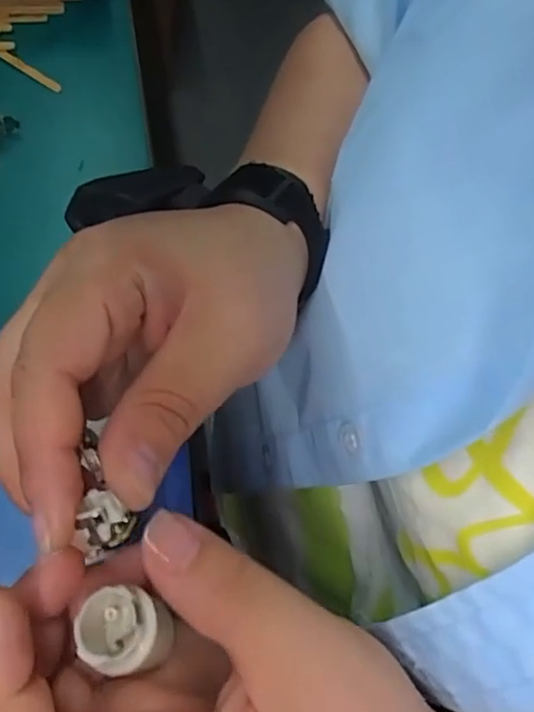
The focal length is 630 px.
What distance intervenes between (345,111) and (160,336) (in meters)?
0.157

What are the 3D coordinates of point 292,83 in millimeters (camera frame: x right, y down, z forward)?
(13, -143, 317)

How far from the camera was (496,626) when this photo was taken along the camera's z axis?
0.574 ft

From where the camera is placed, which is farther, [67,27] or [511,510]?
[67,27]

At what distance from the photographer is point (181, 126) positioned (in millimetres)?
1115

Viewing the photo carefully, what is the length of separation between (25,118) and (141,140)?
6.8cm

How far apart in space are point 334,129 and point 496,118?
108 mm

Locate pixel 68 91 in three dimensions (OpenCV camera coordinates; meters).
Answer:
(-0.121, -0.162, 0.362)

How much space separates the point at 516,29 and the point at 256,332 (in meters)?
0.111

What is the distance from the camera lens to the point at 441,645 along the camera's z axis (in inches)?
7.42

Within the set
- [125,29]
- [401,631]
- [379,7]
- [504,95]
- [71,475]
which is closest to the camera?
[71,475]

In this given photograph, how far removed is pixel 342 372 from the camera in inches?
8.57

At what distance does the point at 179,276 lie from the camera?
17.4cm

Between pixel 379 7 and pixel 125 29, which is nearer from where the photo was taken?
pixel 379 7

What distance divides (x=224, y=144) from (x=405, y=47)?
98.3 centimetres

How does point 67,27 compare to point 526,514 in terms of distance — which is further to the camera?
point 67,27

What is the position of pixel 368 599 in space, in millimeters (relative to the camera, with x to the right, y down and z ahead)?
(39, 93, 264)

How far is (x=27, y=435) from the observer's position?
0.151 meters

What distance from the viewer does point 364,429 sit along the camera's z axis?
21.1cm

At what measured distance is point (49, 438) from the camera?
151 millimetres

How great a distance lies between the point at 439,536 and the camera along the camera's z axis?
192 mm

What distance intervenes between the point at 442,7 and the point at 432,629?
0.623ft

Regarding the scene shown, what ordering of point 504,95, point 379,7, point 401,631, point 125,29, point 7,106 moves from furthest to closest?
point 125,29, point 7,106, point 379,7, point 401,631, point 504,95
